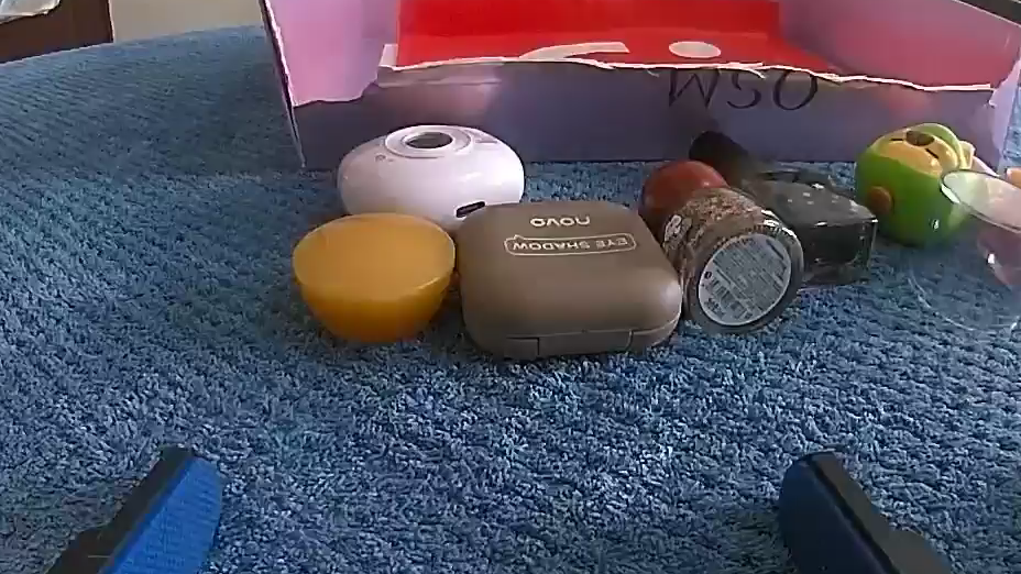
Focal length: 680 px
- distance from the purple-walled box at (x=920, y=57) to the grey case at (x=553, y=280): 29.7 cm
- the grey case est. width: 4.6 cm
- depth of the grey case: 14.2 cm
